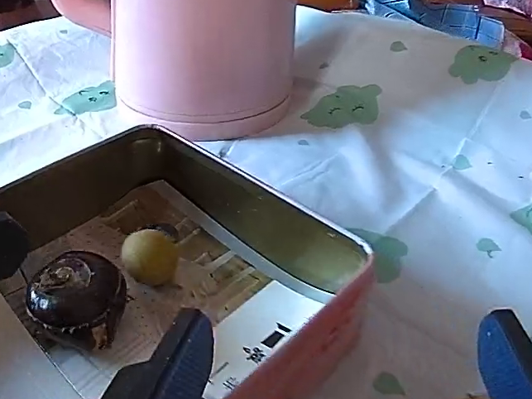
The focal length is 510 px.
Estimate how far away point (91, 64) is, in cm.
39.7
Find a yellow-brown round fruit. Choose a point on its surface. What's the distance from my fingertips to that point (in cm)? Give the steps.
Where the fingertips would meet: at (347, 325), depth: about 12.9 cm
Yellow-brown round fruit: at (150, 256), depth: about 21.5 cm
Ahead = object depth - fingertip depth = 21.5 - 12.9 = 8.6 cm
Right of the fingertips: about -8.7 cm
Down from the fingertips: about -0.5 cm
Total distance = sqrt(ahead^2 + right^2 + down^2) = sqrt(8.6^2 + (-8.7)^2 + (-0.5)^2) = 12.2 cm
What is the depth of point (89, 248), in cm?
23.5
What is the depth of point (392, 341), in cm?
21.9
